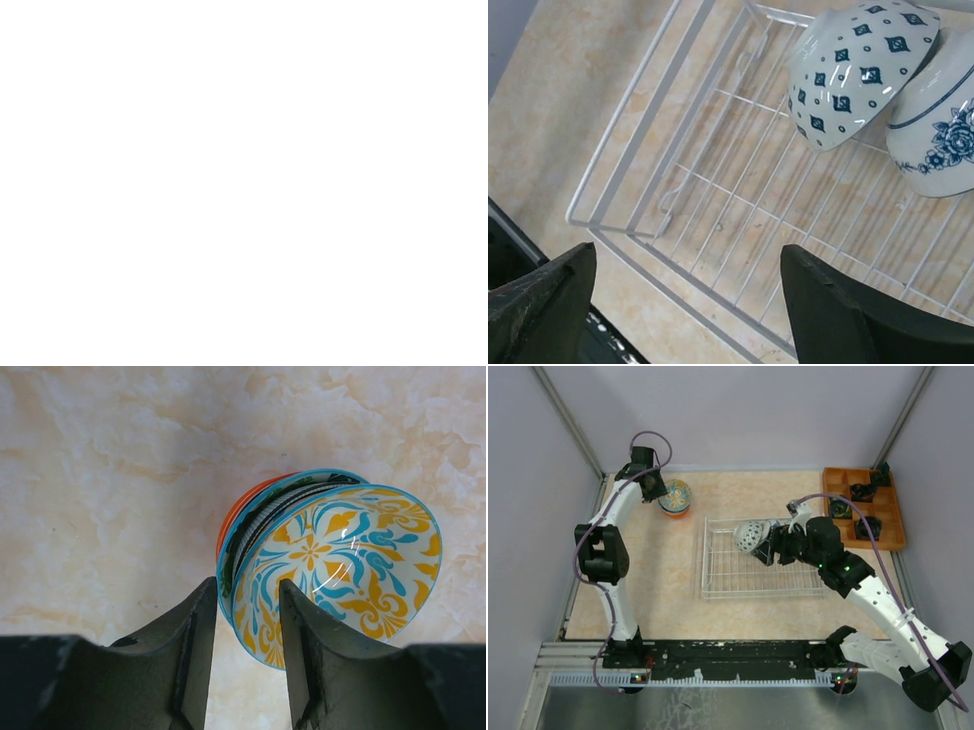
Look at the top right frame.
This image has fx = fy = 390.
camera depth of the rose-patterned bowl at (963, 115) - 20 cm.
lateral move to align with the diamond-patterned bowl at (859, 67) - Right: 10 cm.
